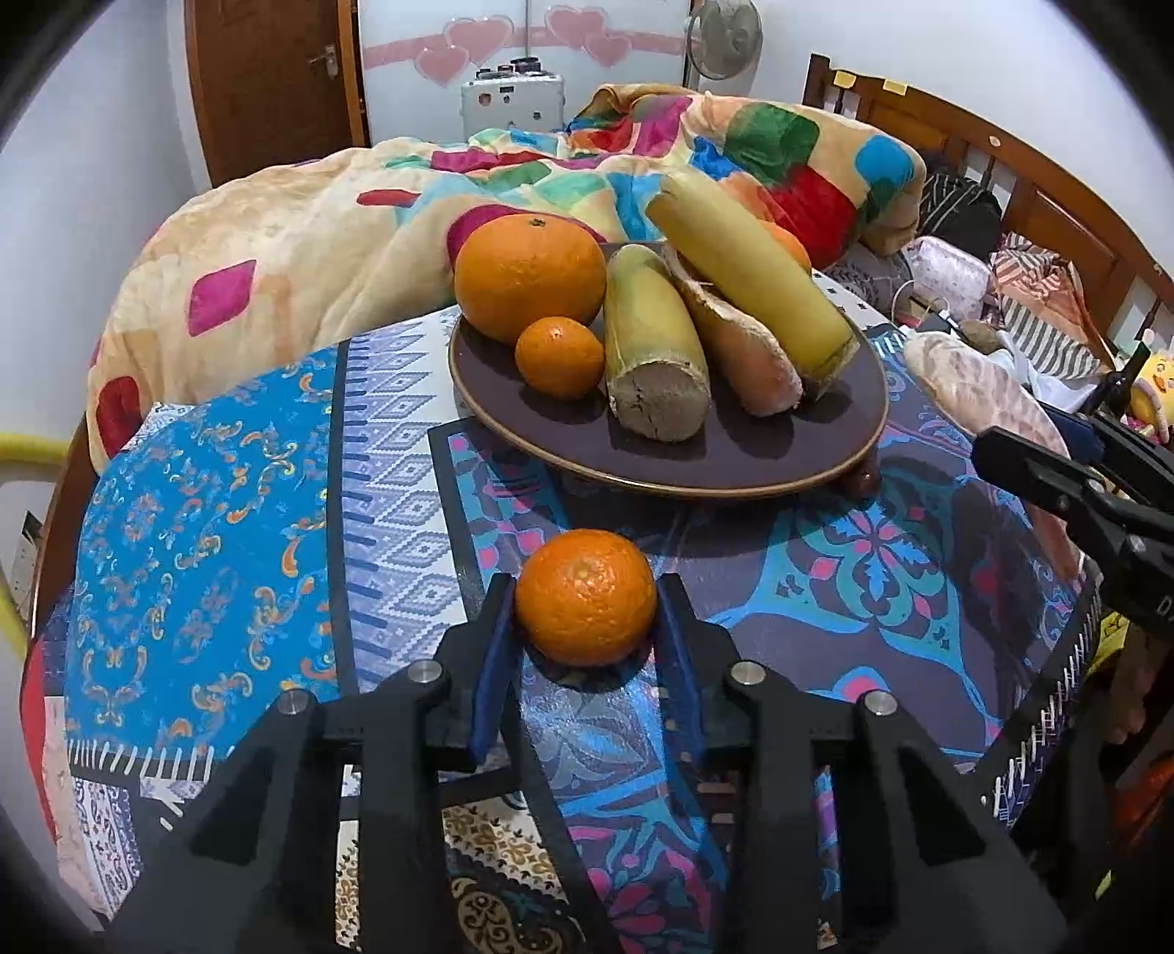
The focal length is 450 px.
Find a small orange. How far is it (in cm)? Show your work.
Position in the image: (585, 595)
Opposite edges: (513, 598), (657, 598)
Span in the image = 657 − 513 = 144 px
Actual span ≈ 3.5 cm
Distance from the camera = focal length × actual span / span in the image = 450 × 3.5 / 144 = 10.9 cm
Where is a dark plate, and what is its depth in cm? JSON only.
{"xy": [661, 474], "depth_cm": 13.9}
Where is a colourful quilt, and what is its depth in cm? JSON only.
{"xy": [309, 243], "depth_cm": 35.9}
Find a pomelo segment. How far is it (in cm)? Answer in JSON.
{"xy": [742, 353], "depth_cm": 14.7}
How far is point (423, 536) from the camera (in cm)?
14.4
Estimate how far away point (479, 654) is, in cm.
8.4
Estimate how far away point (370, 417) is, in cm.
17.8
